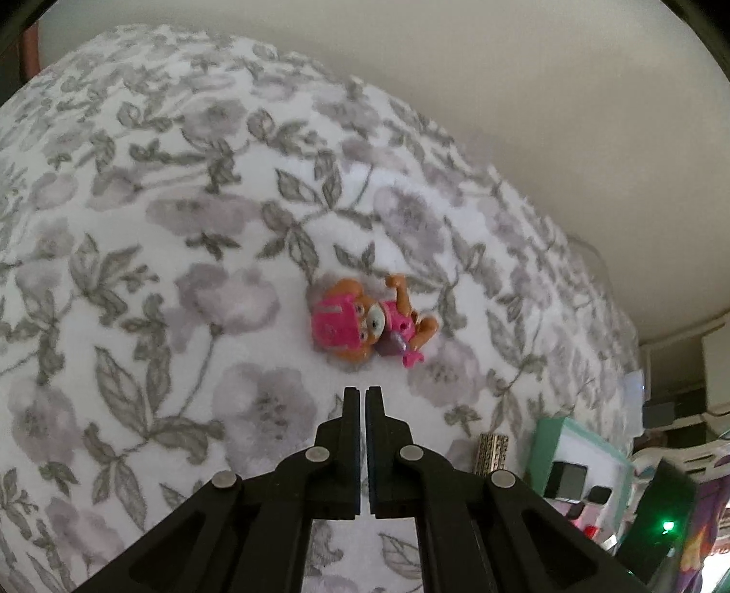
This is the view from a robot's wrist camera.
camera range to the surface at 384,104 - 30.4 centimeters
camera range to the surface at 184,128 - 19.6 centimeters
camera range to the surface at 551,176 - 34.3 centimeters
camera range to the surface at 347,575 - 12.8 centimeters
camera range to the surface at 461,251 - 25.5 centimeters
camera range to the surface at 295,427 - 15.6 centimeters
